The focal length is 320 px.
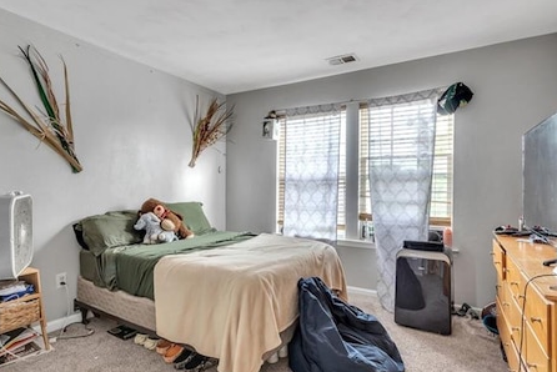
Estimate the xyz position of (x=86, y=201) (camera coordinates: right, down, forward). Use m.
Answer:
(-1.78, 0.15, 2.98)

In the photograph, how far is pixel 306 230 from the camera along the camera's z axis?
12.9 feet

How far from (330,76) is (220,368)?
3253mm

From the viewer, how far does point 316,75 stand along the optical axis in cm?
387

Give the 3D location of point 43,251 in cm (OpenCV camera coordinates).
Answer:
(-196, 55, 265)

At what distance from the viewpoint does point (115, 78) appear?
3.25m

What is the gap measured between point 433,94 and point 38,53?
3.54 meters

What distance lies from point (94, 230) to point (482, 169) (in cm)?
356

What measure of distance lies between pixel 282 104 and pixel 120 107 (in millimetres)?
1899

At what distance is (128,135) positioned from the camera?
3.37 metres

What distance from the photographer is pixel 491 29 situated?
8.99ft

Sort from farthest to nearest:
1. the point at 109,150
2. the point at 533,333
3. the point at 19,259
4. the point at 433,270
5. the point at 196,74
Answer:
1. the point at 196,74
2. the point at 109,150
3. the point at 433,270
4. the point at 19,259
5. the point at 533,333

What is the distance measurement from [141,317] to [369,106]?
3.01m

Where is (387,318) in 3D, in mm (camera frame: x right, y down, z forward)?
(1023, 1253, 2958)

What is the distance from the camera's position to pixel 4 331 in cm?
211

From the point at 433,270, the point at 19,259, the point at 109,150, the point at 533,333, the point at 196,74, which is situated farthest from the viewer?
the point at 196,74

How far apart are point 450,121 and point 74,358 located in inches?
149

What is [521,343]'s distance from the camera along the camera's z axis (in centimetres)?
144

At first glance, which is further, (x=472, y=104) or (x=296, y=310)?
(x=472, y=104)

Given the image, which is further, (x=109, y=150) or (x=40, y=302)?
(x=109, y=150)

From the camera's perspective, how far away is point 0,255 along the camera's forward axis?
2027 mm

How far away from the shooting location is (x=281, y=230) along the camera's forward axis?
422cm

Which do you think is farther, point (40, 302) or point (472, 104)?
point (472, 104)
